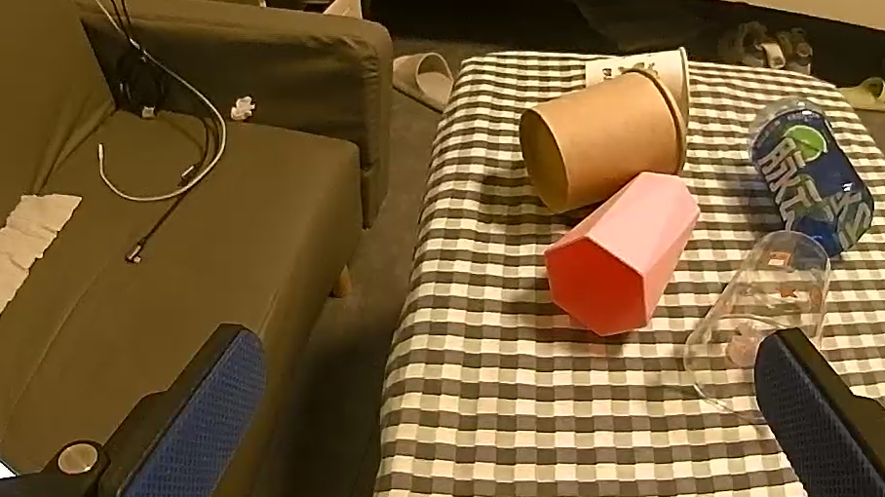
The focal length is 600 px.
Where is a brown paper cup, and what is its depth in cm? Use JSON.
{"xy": [587, 142], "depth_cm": 36.9}
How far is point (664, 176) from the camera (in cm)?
36.6
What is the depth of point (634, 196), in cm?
34.7
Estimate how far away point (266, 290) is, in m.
0.602
